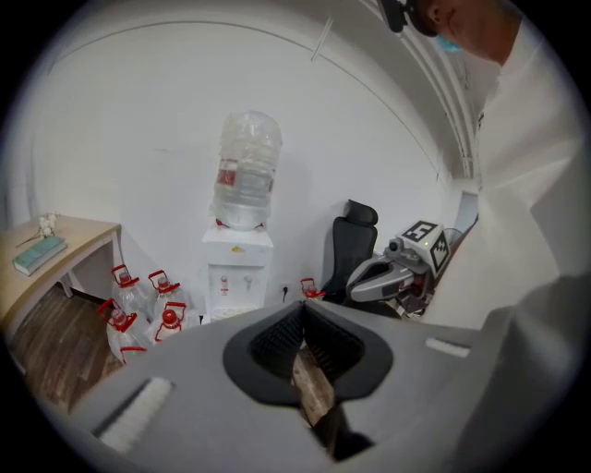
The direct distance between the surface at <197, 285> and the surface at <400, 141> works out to 2.18 meters.
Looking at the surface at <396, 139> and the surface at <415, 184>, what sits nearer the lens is the surface at <396, 139>.
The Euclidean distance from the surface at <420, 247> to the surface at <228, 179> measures 0.60 meters.
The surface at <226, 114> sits 0.56 meters from the camera.
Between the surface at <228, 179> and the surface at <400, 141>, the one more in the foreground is the surface at <228, 179>.
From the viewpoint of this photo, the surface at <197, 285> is 0.76 meters away.
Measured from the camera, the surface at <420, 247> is 0.17 meters away.
